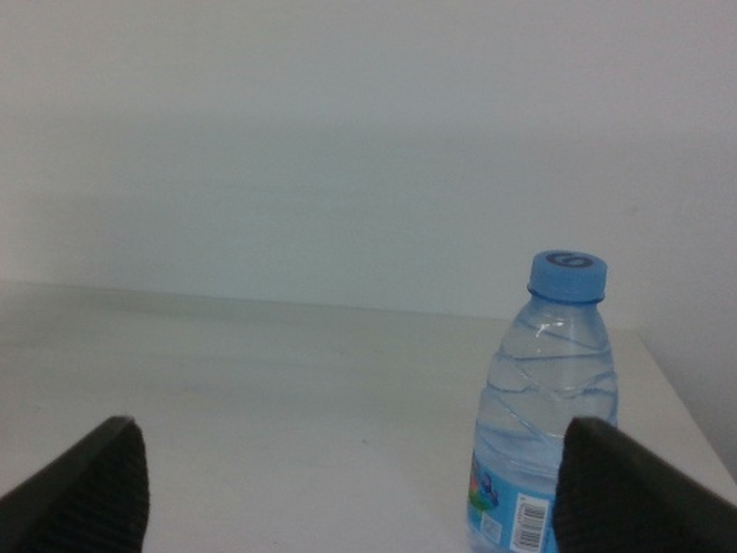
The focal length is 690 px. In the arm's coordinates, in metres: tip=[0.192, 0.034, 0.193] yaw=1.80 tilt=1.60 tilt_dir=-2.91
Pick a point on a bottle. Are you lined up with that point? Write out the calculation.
Bottle: pixel (551, 384)
Where the gripper would land if lowered vertically: below the picture
Error right in the picture ≈ 0.099 m
Error up in the picture ≈ 0.176 m
Picture right, in the arm's axes = (cos(yaw), sin(yaw)) = (cos(1.80), sin(1.80)) = (-0.227, 0.974)
Picture up, in the arm's axes = (-sin(yaw), cos(yaw)) = (-0.974, -0.227)
Move = error right * picture right + error up * picture up = 0.099 * (-0.227, 0.974) + 0.176 * (-0.974, -0.227) = (-0.194, 0.056) m
Target = tip + move = (0.192, 0.034) + (-0.194, 0.056) = (-0.002, 0.090) m
Distance to move = sqrt((-0.194)^2 + 0.056^2) = 0.202 m
Lined up (within 0.02 m)? 0.202 >= 0.02, so no
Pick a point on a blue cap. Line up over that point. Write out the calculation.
Blue cap: pixel (568, 278)
Where the gripper would land if lowered vertically: below the picture
Error right in the picture ≈ 0.101 m
Error up in the picture ≈ 0.183 m
Picture right, in the arm's axes = (cos(yaw), sin(yaw)) = (cos(1.80), sin(1.80)) = (-0.227, 0.974)
Picture up, in the arm's axes = (-sin(yaw), cos(yaw)) = (-0.974, -0.227)
Move = error right * picture right + error up * picture up = 0.101 * (-0.227, 0.974) + 0.183 * (-0.974, -0.227) = (-0.201, 0.057) m
Target = tip + move = (0.192, 0.034) + (-0.201, 0.057) = (-0.009, 0.091) m
Distance to move = sqrt((-0.201)^2 + 0.057^2) = 0.209 m
Already lined up (within 0.02 m)? 0.209 >= 0.02, so no
